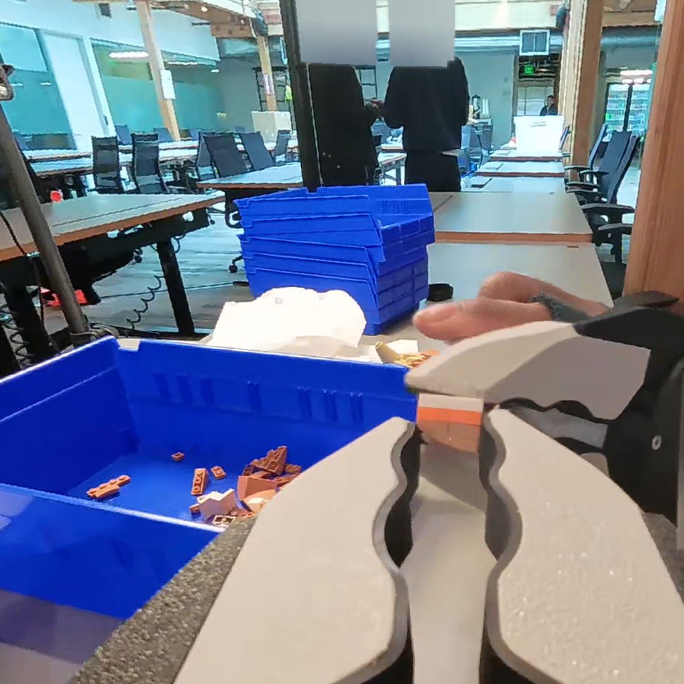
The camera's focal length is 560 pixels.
The depth at pixel (424, 178) is 341.4 centimetres.
The camera is separated from pixel (456, 95) by 325.9 centimetres.
The camera is separated from pixel (372, 446) by 11.2 centimetres.
